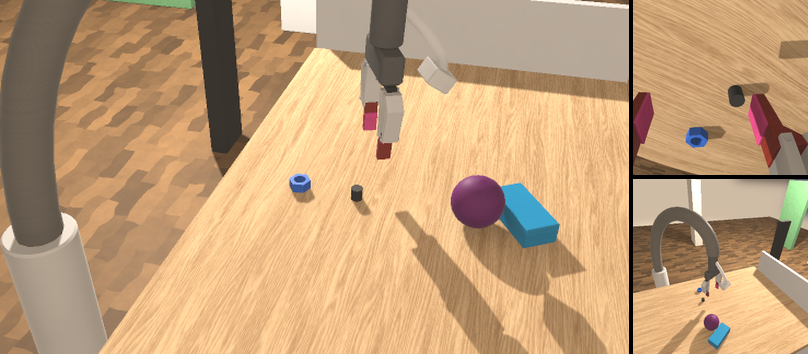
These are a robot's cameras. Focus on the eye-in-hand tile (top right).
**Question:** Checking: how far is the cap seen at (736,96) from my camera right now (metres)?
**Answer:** The range from the camera to the cap seen at (736,96) is 0.161 metres.

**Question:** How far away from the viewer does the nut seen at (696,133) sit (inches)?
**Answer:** The estimated depth of the nut seen at (696,133) from the camera is 7.8 inches.

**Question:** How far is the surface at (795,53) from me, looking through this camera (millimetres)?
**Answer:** The depth of the surface at (795,53) is 157 millimetres.

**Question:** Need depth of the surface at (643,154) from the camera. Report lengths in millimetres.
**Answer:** The range from the camera to the surface at (643,154) is 240 millimetres.

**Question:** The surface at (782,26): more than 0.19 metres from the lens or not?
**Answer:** Nope.

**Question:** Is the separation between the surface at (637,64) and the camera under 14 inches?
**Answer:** Yep.

